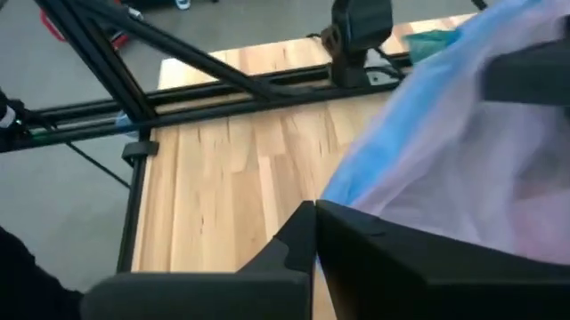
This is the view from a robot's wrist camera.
[request] Depth order question: does the point at column 50, row 65 come after the point at column 406, row 51 going away from the camera?
[reply] yes
[request] How far into the scene is the point at column 129, row 42, counting from the camera?
[reply] 6.4 ft
[request] The point at column 164, row 165 — depth?
[reply] 1.5 ft
